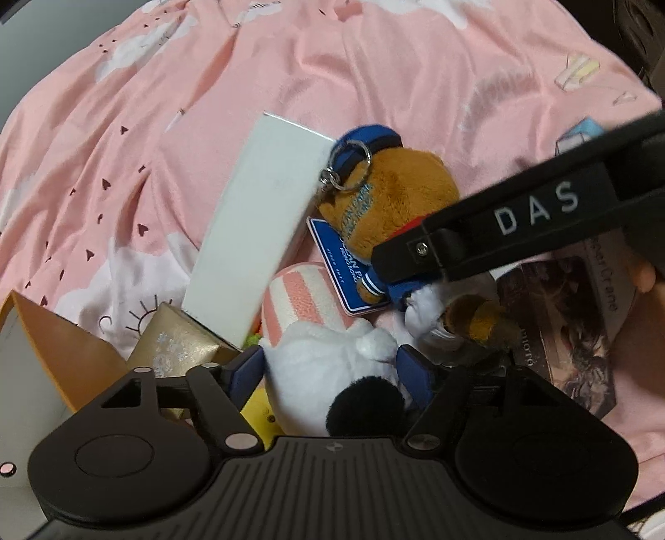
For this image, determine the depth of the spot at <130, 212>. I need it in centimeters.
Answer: 23.1 centimeters
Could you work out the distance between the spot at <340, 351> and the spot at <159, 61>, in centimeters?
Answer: 54.1 centimeters
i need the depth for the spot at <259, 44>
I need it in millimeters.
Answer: 253 millimeters
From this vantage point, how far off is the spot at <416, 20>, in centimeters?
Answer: 18.2 centimeters
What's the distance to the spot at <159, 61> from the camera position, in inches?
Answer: 14.0 inches
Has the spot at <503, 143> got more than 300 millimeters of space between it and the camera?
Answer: no
